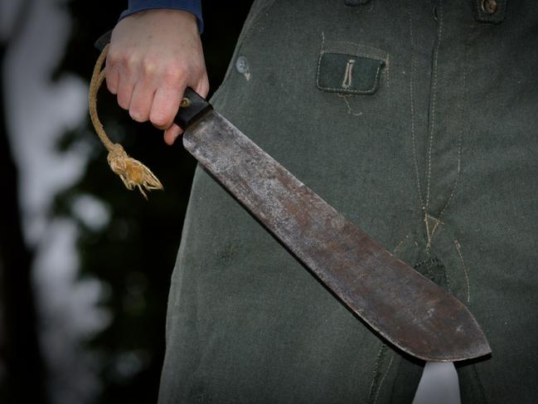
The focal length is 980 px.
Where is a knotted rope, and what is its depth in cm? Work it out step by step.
Position in the image: (116, 151)
Edge pixels: (98, 58), (146, 197)
Apparent size = √((146 - 98)² + (197 - 58)²) = 147 px
Physical size ≈ 12.3 cm
Depth = focal length × physical size / apparent size = 980 × 12.3 / 147 = 82.0 cm
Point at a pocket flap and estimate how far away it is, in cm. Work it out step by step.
Position in the image: (349, 67)
Edge pixels: (317, 67), (382, 67)
Apparent size = 382 - 317 = 65 px
Physical size ≈ 5.3 cm
Depth = focal length × physical size / apparent size = 980 × 5.3 / 65 = 79.9 cm
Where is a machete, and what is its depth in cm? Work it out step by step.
Position in the image: (331, 242)
Edge pixels: (95, 43), (467, 358)
Apparent size = √((467 - 95)² + (358 - 43)²) = 487 px
Physical size ≈ 37.7 cm
Depth = focal length × physical size / apparent size = 980 × 37.7 / 487 = 75.9 cm
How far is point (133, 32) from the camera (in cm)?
78.9
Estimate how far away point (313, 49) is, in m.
0.83
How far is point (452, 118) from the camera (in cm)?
80.3
